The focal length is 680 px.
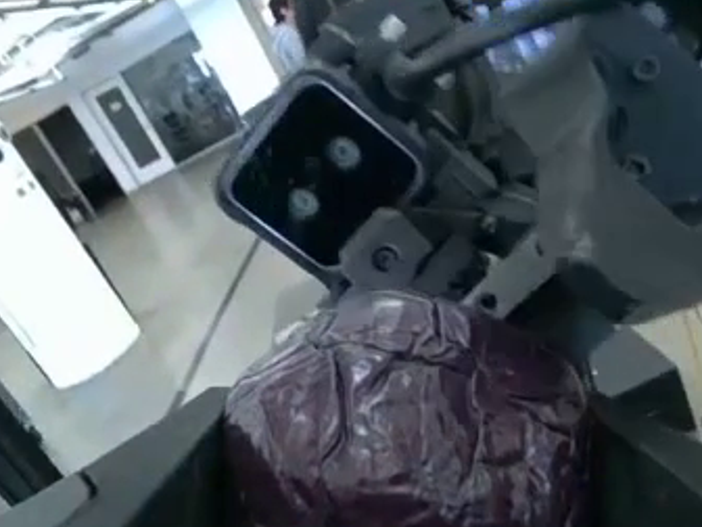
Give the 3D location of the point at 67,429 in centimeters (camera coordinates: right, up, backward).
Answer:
(-156.7, -91.9, -367.6)

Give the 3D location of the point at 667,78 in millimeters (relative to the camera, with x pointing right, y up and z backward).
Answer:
(63, 37, -138)

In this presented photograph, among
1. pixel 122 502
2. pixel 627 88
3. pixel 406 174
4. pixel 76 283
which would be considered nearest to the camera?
pixel 122 502

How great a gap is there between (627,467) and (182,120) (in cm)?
536.8

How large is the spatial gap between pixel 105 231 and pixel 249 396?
572.2 cm

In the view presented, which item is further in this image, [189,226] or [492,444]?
[189,226]

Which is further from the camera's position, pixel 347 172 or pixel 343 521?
pixel 347 172

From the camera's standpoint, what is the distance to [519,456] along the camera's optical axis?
0.284ft

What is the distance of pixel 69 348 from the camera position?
14.267 ft

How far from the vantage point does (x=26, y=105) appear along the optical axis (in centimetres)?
484.1

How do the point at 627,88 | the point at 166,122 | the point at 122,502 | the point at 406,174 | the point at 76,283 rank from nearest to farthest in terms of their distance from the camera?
1. the point at 122,502
2. the point at 627,88
3. the point at 406,174
4. the point at 76,283
5. the point at 166,122

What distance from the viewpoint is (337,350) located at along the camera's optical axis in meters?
0.09

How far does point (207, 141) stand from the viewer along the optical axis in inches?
206.93

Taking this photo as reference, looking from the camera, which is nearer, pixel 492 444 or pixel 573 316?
pixel 492 444

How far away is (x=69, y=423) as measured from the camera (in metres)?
3.76

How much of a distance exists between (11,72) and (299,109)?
5.30 metres

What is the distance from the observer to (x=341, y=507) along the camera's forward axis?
83 mm

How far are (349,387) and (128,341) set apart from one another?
4732mm

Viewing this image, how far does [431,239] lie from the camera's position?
0.600ft

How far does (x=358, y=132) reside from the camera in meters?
0.19

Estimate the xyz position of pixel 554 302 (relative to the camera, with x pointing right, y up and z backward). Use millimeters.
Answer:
(48, -9, -160)

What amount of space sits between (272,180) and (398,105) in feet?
0.14

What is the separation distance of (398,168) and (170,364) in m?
3.85
